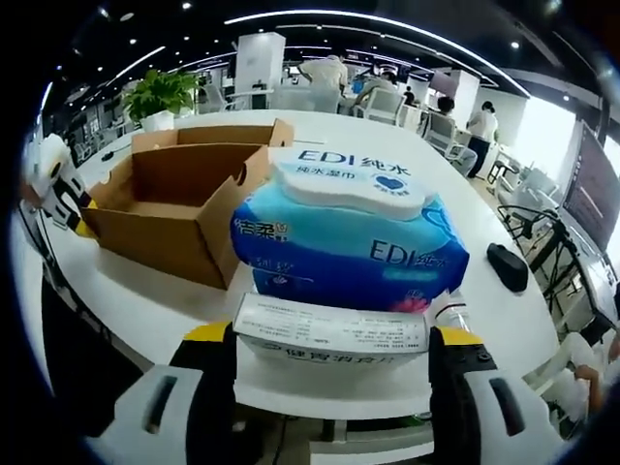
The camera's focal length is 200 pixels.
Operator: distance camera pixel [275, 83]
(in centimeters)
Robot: 397.4
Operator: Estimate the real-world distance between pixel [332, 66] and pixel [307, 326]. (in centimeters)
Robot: 265.2
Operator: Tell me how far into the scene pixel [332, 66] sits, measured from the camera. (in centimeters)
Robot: 178.0
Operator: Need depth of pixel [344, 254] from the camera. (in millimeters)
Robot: 107
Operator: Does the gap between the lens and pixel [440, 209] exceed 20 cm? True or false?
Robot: false
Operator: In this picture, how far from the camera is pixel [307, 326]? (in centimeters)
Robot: 10.7
